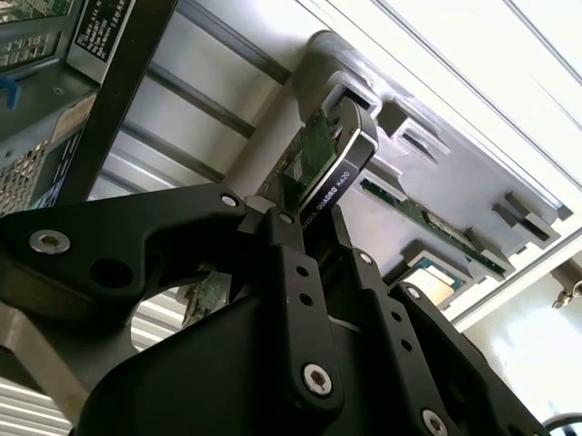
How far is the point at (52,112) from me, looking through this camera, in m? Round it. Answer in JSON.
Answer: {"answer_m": 0.15}
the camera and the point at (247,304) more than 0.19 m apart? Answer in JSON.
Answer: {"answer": false}
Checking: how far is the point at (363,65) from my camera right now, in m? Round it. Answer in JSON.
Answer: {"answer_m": 0.20}
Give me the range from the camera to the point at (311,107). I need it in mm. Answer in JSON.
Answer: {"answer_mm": 174}
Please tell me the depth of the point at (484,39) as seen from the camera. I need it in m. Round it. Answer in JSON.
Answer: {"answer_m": 0.20}
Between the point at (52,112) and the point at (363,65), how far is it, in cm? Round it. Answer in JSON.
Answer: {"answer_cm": 15}
